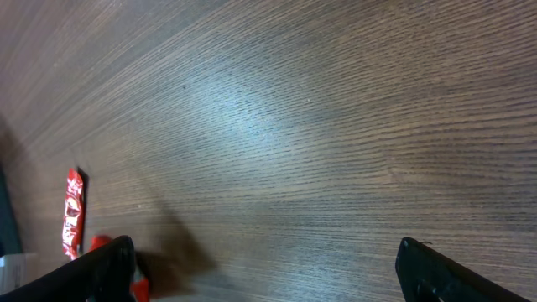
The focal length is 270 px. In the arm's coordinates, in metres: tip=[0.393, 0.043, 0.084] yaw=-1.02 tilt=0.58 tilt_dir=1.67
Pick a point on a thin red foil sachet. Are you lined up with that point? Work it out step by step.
Thin red foil sachet: pixel (73, 216)
Going straight down, the gripper lands at: (341, 181)
Error right in the image ~ -0.378 m
Error up in the image ~ -0.114 m
Image right, in the arm's axes = (cos(yaw), sin(yaw)) = (cos(-1.02), sin(-1.02)) = (0.523, -0.852)
Image up, in the arm's axes = (-sin(yaw), cos(yaw)) = (0.852, 0.523)
Move = error right * image right + error up * image up = -0.378 * (0.523, -0.852) + (-0.114) * (0.852, 0.523) = (-0.295, 0.262) m
New position = tip + move = (0.393, 0.043) + (-0.295, 0.262) = (0.098, 0.305) m
Distance to move = sqrt((-0.295)**2 + 0.262**2) = 0.395 m
Lined up (within 0.02 m)? 0.395 >= 0.02, so no
